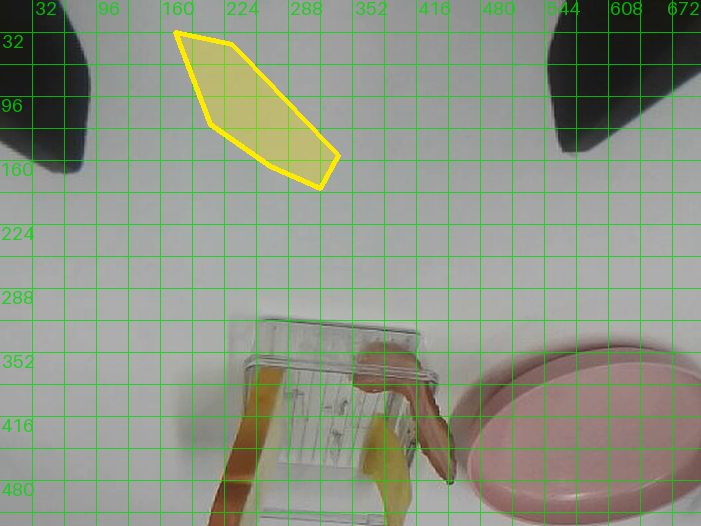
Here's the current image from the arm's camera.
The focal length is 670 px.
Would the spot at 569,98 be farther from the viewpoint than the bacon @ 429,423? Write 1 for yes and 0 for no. 0
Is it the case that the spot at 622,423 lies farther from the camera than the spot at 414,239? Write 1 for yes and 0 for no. 1
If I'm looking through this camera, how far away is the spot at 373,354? Approximately 46.3 centimeters
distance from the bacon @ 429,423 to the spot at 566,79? Approximately 36.8 centimeters
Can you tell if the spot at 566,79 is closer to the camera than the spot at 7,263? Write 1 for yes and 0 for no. 1
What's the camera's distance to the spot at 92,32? Approximately 34.8 centimeters
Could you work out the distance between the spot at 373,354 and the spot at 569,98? Approximately 36.2 centimeters
